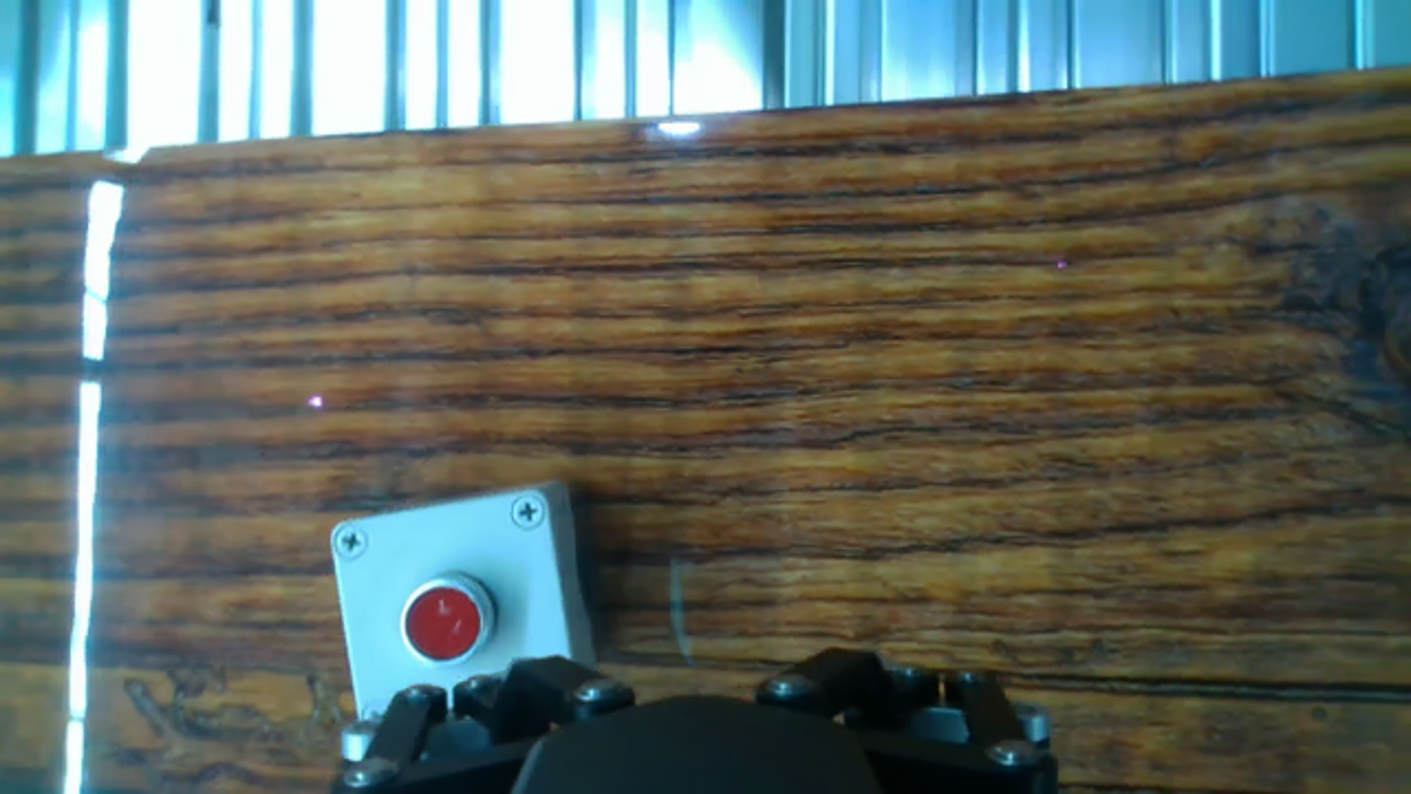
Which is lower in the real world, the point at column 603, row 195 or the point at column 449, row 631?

The point at column 603, row 195

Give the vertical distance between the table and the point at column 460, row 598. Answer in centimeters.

Roughly 9.2 cm

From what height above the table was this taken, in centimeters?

Roughly 40.0 cm

